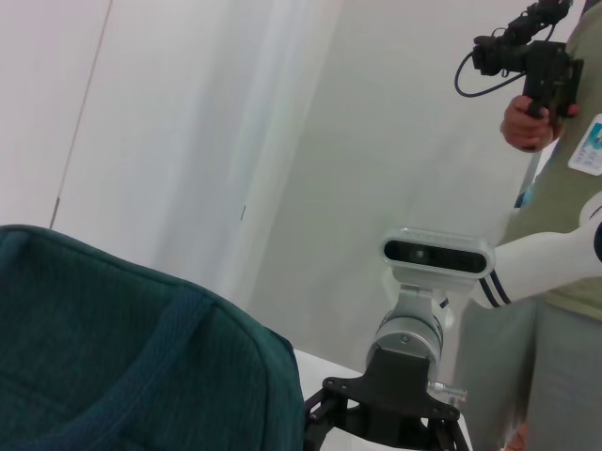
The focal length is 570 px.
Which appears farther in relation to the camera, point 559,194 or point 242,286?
point 242,286

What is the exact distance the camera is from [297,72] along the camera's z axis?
1.387 meters

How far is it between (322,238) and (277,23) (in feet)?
2.172

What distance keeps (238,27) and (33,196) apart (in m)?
0.499

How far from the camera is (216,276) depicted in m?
1.329

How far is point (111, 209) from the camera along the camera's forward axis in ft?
2.623

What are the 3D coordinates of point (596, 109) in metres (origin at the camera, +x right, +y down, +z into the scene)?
(0.476, -0.188, 0.914)

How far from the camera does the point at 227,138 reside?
1.107 meters

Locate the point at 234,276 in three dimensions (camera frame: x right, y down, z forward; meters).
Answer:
(-0.156, 0.125, 1.468)

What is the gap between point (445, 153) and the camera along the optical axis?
5.295ft

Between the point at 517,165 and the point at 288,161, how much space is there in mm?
641

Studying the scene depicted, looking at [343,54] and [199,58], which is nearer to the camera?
[199,58]

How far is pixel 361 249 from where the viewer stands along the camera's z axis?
1629 millimetres

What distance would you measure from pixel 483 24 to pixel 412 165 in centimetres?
42.2

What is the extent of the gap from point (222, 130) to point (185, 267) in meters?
0.282

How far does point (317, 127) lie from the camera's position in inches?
63.74

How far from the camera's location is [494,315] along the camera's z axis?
101.3 cm

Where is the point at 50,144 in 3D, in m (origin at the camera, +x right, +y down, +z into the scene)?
(-0.268, -0.092, 0.633)

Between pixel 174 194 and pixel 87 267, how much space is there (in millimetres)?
727

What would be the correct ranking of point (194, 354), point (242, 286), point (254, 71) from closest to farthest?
point (194, 354), point (254, 71), point (242, 286)

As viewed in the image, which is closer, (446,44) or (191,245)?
(191,245)

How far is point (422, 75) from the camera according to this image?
159.6 centimetres

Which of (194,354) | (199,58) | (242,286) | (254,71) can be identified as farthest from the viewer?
(242,286)
